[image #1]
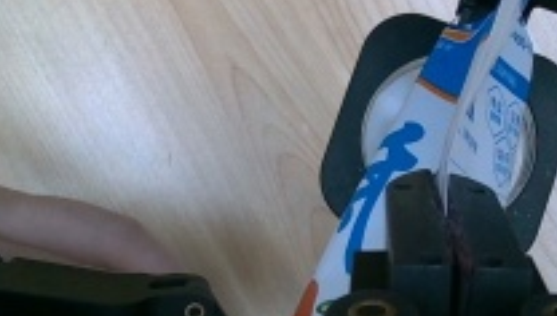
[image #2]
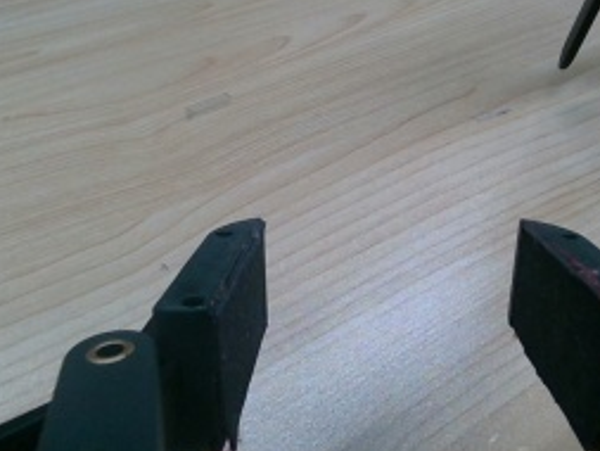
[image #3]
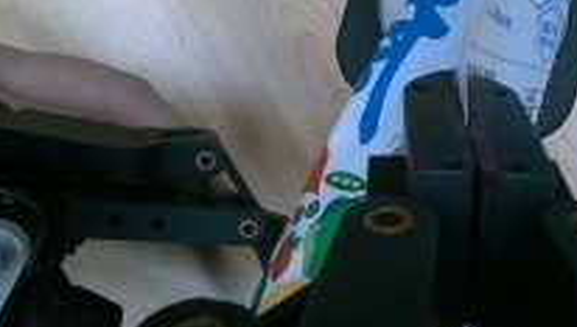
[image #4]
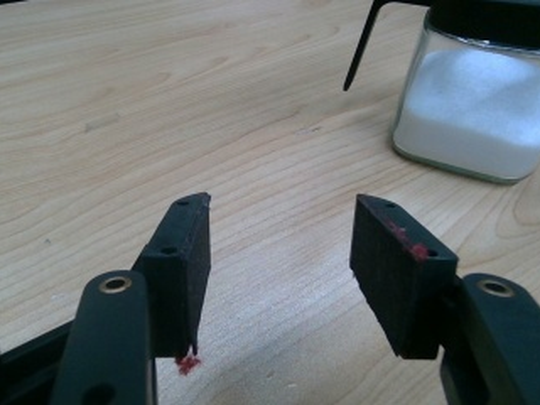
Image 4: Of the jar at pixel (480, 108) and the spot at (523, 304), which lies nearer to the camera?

the spot at (523, 304)

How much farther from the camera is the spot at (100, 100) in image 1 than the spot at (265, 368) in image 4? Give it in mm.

108 mm

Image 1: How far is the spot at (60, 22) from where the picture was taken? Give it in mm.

296 mm

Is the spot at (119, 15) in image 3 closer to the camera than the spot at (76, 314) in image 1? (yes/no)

no

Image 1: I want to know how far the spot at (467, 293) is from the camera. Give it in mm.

76 mm

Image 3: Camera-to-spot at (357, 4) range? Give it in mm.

177 mm

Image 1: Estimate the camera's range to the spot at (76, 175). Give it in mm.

286 mm

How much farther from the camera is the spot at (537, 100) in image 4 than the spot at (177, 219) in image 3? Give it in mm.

86 mm

